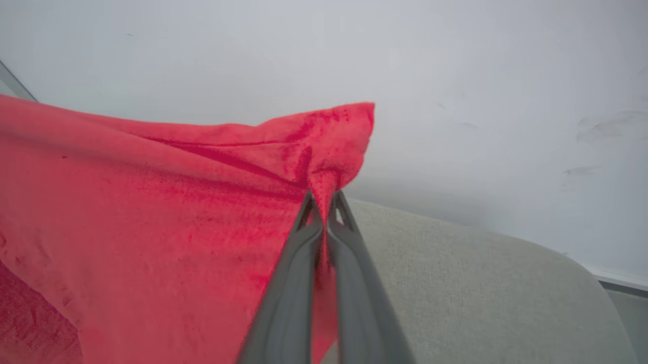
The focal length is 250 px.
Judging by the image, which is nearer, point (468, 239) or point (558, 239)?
point (468, 239)

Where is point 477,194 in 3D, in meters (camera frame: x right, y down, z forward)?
(0.331, 0.033, 0.526)

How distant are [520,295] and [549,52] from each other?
1.031ft

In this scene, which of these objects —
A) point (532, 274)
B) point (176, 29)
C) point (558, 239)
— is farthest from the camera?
point (558, 239)

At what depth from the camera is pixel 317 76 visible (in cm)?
42.8

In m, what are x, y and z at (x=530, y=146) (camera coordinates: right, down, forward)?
(0.355, -0.056, 0.413)

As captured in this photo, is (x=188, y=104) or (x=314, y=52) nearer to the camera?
(x=314, y=52)

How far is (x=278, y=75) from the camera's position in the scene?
1.458 feet

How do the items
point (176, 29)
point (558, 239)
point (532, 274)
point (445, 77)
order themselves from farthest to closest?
point (558, 239)
point (176, 29)
point (445, 77)
point (532, 274)

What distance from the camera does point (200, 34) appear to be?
0.425 meters

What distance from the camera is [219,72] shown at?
1.549ft

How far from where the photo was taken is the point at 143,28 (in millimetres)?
444

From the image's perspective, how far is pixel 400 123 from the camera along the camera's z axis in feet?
1.480

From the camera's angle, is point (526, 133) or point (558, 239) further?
point (558, 239)

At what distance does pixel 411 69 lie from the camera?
1.239 feet

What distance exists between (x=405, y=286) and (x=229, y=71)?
0.464 m

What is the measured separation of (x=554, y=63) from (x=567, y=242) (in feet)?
1.305

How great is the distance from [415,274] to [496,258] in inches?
4.59

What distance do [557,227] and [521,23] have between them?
44.1 centimetres

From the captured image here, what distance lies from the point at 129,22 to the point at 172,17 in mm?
105

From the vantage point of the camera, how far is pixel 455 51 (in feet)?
1.128

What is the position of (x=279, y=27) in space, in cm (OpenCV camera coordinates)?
(-6.8, -23.8, 38.4)

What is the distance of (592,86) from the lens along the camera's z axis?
32.3cm
